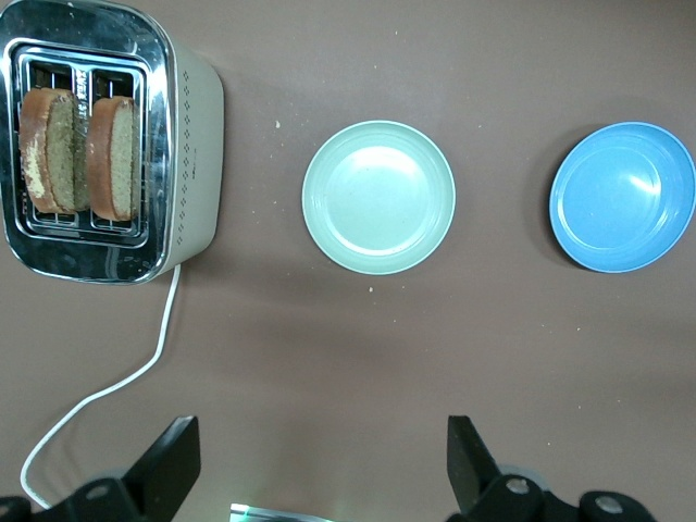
Looking through the gripper camera, what's the vertical distance between the gripper's aim line and the toaster at (98, 49)?
a) 22.8 cm down
b) 22.8 cm up
b)
Give me the range from the camera to the mint-green plate at (377, 190).
a) 115.5 cm
b) 27.1 cm
c) 56.0 cm
c)
State the distance between the gripper fingertips and the slice at (110, 135).
a) 29.7 cm
b) 48.2 cm
a)
